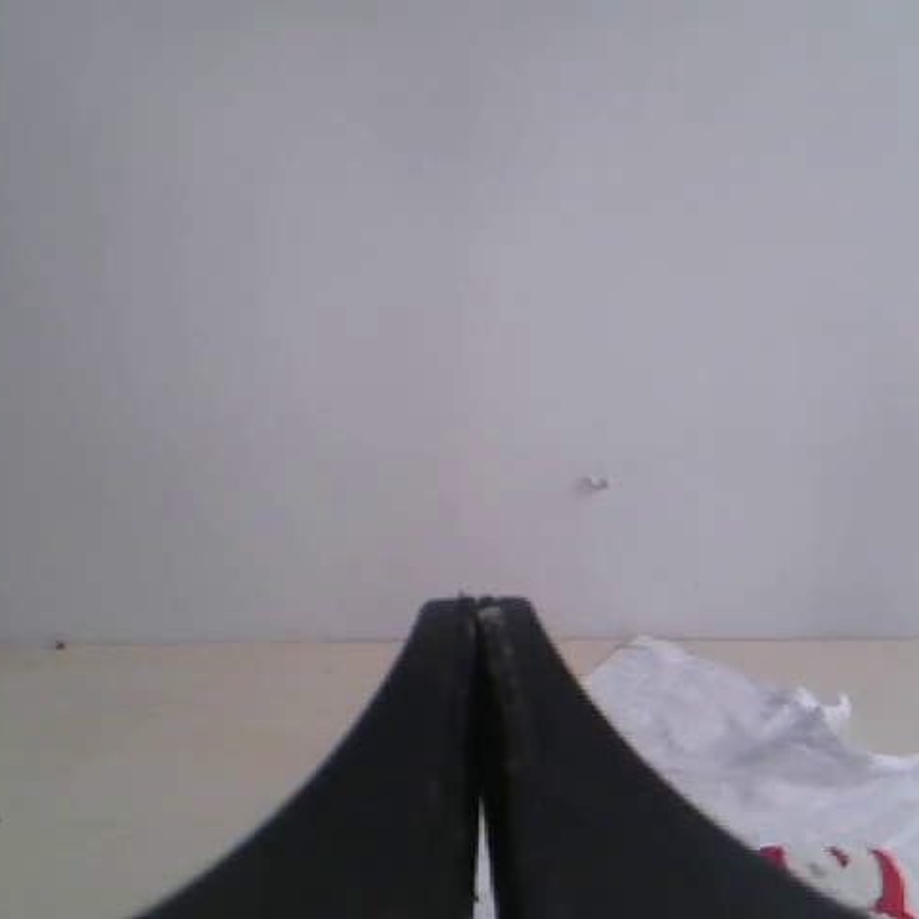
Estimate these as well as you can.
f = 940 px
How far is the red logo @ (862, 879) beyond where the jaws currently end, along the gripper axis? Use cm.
About 25.3 cm, forward only.
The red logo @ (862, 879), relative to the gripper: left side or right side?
The answer is right.
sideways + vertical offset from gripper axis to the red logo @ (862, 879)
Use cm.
Shift 19.1 cm right and 29.9 cm down.
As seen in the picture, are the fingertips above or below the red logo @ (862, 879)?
The fingertips appear above the red logo @ (862, 879) in the picture.
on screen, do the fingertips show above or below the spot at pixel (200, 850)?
The fingertips appear above the spot at pixel (200, 850) in the shot.
